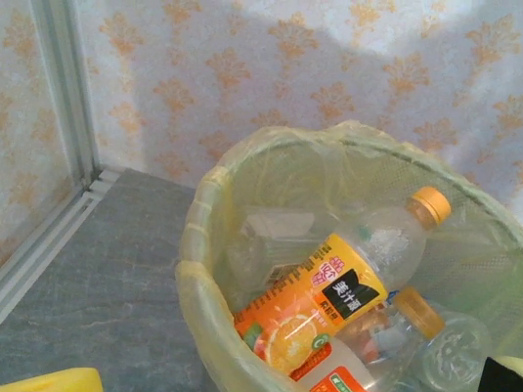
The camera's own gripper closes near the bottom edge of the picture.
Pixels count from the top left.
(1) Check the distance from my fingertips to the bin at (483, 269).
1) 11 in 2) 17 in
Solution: 1
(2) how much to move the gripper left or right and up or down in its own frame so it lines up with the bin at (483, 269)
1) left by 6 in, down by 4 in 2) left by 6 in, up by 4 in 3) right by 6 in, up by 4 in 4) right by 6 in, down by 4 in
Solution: 4
